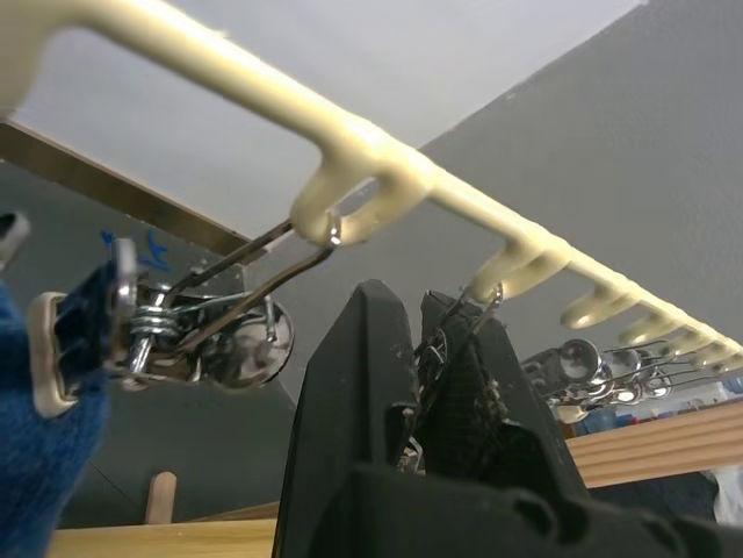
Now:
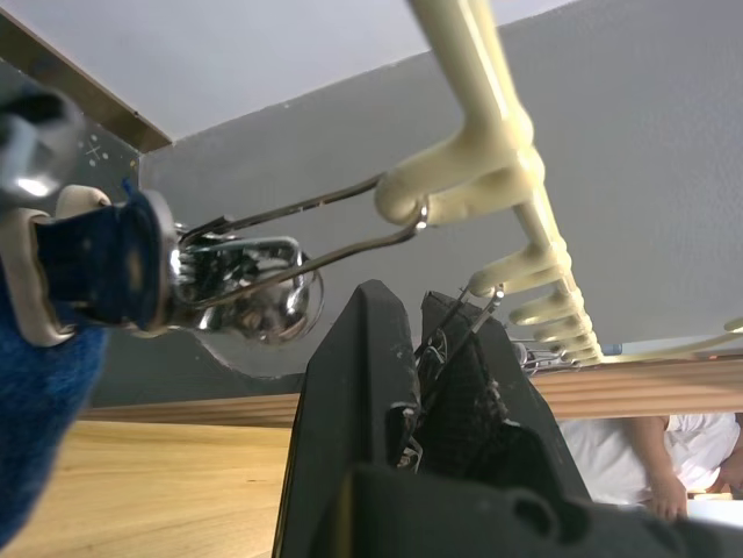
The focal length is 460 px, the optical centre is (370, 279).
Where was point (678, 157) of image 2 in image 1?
out of view
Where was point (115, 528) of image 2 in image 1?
out of view
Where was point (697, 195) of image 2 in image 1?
out of view
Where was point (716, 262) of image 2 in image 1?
out of view
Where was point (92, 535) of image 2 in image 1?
out of view
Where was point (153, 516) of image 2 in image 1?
out of view
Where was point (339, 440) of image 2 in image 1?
on the gripper
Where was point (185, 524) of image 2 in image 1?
out of view
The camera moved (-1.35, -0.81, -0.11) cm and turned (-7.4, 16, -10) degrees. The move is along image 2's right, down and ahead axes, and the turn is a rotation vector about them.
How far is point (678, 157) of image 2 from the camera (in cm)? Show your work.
Match in image 1: out of view, so can't triangulate
Estimated depth ~ 53.9 cm
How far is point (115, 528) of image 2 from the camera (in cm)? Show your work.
Match in image 1: out of view, so can't triangulate
Estimated depth ~ 29.7 cm
